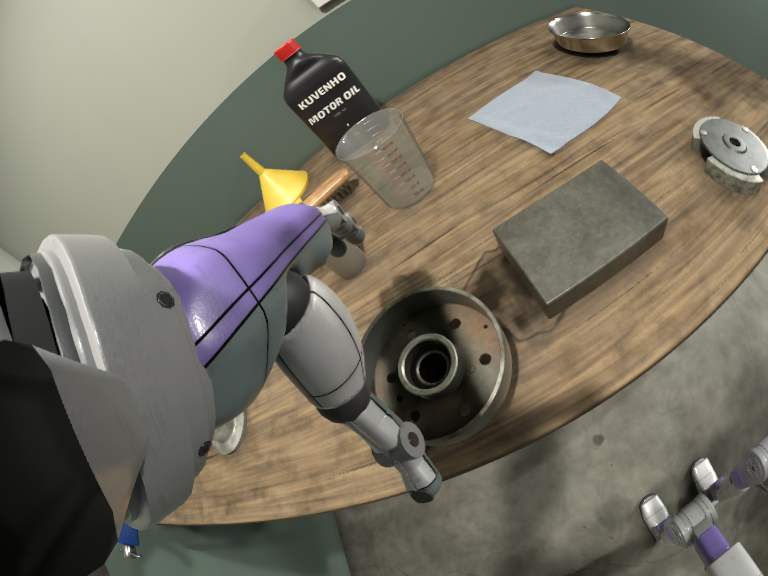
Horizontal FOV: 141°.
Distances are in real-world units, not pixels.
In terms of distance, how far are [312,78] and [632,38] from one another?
1.850ft

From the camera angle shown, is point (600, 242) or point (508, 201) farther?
point (508, 201)

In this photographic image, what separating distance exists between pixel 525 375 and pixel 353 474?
17.3 centimetres

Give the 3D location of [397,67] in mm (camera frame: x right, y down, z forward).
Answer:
(27, -436, 510)

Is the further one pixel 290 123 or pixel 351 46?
pixel 290 123

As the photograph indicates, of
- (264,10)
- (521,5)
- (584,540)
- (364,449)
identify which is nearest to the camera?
(364,449)

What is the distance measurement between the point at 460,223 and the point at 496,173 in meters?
0.08

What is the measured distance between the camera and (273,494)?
0.28 meters

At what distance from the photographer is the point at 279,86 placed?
18.94 inches

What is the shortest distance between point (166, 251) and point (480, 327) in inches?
8.07

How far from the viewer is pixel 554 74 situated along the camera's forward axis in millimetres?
346

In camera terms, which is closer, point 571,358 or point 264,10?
point 571,358

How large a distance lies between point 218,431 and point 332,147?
47.4 centimetres

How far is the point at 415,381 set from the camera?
0.22m

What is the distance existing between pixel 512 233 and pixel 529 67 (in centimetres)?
37.1

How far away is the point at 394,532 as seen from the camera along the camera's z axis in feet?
3.08

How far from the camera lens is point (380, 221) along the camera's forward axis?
0.39m

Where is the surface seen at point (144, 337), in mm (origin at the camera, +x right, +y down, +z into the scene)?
(-37, 8, 38)

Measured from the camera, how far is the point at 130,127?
42.0 centimetres

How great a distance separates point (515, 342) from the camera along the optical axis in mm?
230

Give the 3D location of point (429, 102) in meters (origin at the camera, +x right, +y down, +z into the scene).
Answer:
(0.079, -0.322, 0.473)

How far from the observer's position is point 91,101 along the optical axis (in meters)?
0.34

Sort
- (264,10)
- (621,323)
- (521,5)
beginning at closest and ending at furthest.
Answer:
(621,323) < (264,10) < (521,5)
